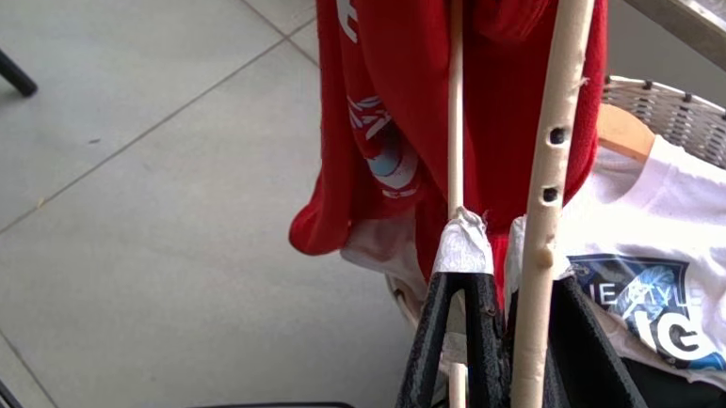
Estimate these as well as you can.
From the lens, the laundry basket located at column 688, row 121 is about 0.56 metres away.
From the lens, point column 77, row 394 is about 0.83 metres away.
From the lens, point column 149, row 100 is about 1.05 metres away.
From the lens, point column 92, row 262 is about 0.92 metres away.
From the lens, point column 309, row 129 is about 0.99 metres away.
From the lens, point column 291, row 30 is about 1.09 metres away.
